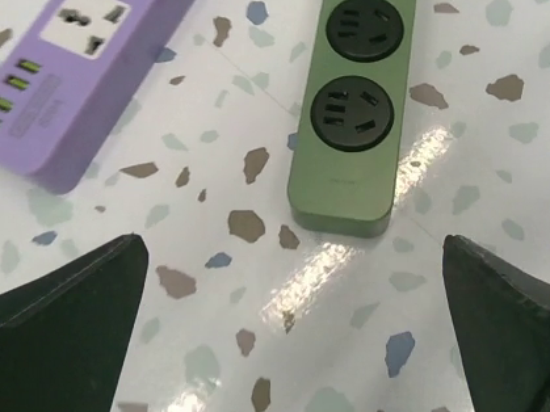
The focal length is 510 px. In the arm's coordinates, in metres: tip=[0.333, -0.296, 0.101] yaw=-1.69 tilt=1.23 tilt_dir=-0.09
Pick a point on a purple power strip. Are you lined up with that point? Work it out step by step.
Purple power strip: pixel (54, 101)
Going straight down, the gripper lands at: (313, 289)
Gap right in the picture ~ -0.117 m
Gap up in the picture ~ 0.080 m
Picture right, in the arm's axes = (cos(yaw), sin(yaw)) = (cos(-1.69), sin(-1.69)) = (-0.119, -0.993)
Picture up, in the arm's axes = (-sin(yaw), cos(yaw)) = (0.993, -0.119)
Move = gap right * picture right + gap up * picture up = -0.117 * (-0.119, -0.993) + 0.080 * (0.993, -0.119) = (0.093, 0.107) m
New position = tip + move = (0.333, -0.296) + (0.093, 0.107) = (0.426, -0.189) m
Distance to move = sqrt(0.093**2 + 0.107**2) = 0.142 m
Lined up (within 0.02 m)? 0.142 >= 0.02, so no
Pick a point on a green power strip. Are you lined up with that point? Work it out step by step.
Green power strip: pixel (343, 177)
Going straight down, the gripper lands at: (313, 289)
Gap right in the picture ~ 0.014 m
Gap up in the picture ~ 0.042 m
Picture right, in the arm's axes = (cos(yaw), sin(yaw)) = (cos(-1.69), sin(-1.69)) = (-0.119, -0.993)
Picture up, in the arm's axes = (-sin(yaw), cos(yaw)) = (0.993, -0.119)
Move = gap right * picture right + gap up * picture up = 0.014 * (-0.119, -0.993) + 0.042 * (0.993, -0.119) = (0.040, -0.019) m
New position = tip + move = (0.333, -0.296) + (0.040, -0.019) = (0.373, -0.315) m
Distance to move = sqrt(0.040**2 + (-0.019)**2) = 0.044 m
Lined up (within 0.02 m)? 0.044 >= 0.02, so no
